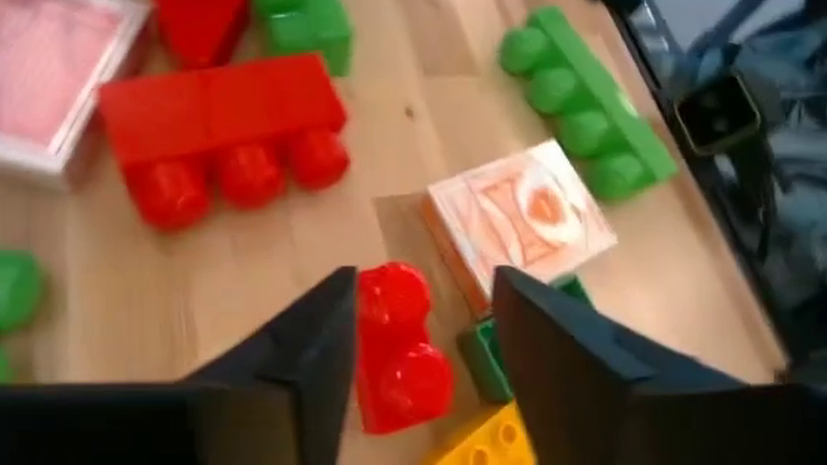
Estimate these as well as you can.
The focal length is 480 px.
**Give the sideways, vertical and forward/back distances from the fingertips to the small red brick at (395, 345). Round it.**
Left: 1 centimetre / down: 5 centimetres / forward: 5 centimetres

**Fingertips to the orange-printed card at (539, 218): how far? Round it.**
~15 centimetres

